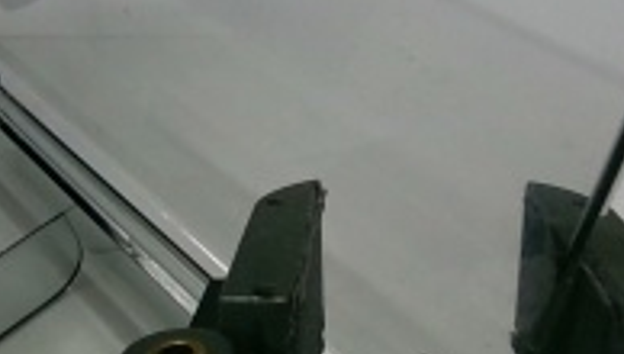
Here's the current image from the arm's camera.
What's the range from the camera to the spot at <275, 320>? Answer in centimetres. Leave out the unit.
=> 7.1
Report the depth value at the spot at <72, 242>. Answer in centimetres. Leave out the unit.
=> 18.8
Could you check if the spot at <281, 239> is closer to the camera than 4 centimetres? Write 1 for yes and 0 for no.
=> 0
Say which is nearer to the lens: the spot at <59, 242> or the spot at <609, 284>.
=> spot at <609, 284>
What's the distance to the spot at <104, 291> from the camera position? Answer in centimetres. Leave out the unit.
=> 19.1
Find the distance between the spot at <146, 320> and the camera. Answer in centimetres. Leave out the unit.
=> 18.3
